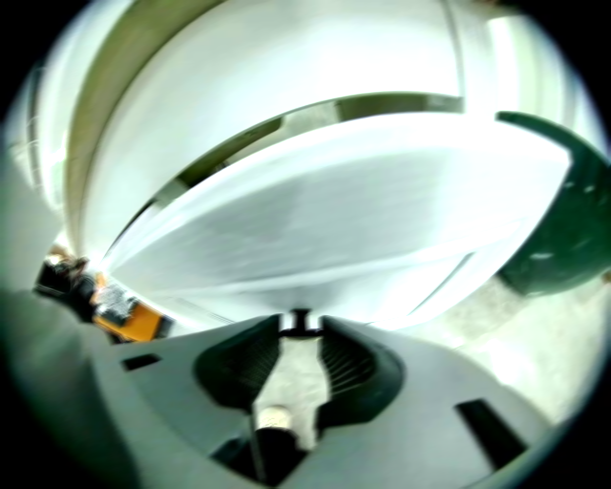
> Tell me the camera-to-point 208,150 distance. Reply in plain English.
The camera is 0.09 metres from point 208,150.
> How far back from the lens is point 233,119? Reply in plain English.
Roughly 0.06 metres from the viewpoint.
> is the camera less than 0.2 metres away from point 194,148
yes
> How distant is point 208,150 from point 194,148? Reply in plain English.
Somewhere around 0.02 metres.
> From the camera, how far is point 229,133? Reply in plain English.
0.08 metres.
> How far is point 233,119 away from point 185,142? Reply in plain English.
Straight line: 0.04 metres.
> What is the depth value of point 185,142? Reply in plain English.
Its depth is about 0.06 metres.
